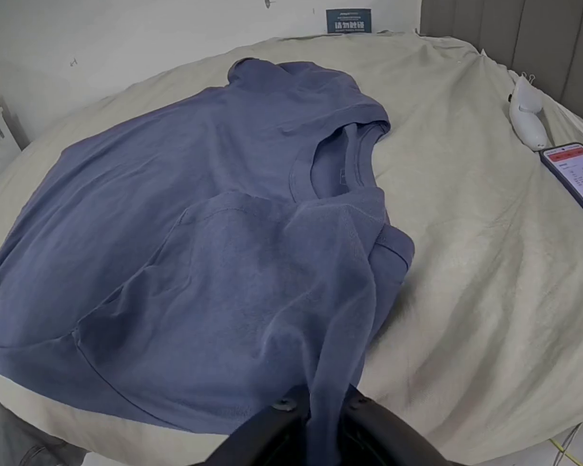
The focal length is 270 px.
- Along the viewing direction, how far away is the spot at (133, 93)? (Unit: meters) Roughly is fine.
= 0.50
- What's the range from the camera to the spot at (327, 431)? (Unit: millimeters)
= 77
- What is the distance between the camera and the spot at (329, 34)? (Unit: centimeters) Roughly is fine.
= 53
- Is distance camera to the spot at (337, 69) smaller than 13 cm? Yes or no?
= No.
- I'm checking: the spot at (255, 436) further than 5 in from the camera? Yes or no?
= No.
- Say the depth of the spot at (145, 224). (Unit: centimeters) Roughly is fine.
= 20
